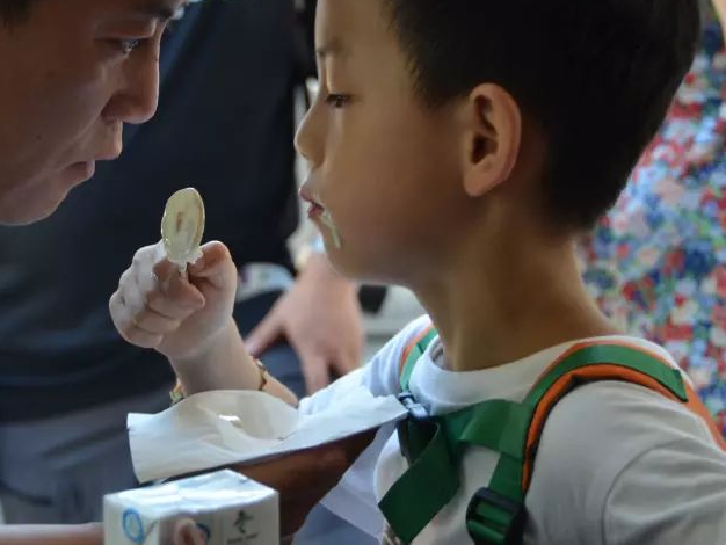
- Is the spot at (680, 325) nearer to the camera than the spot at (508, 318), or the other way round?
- the spot at (508, 318)
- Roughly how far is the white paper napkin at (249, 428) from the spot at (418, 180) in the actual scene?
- 14.1 centimetres
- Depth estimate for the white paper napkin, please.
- 99.4 centimetres
